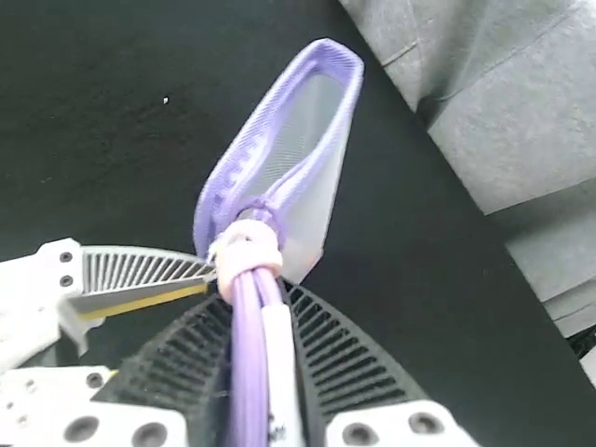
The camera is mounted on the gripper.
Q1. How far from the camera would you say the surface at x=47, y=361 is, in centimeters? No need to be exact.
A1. 14 cm

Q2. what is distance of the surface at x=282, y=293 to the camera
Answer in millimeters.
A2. 114 mm

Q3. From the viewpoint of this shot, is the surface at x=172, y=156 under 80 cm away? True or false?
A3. True

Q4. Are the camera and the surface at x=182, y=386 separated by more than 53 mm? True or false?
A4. True

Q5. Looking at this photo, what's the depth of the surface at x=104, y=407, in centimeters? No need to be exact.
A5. 8 cm

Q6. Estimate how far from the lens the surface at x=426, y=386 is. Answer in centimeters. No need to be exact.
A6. 38 cm

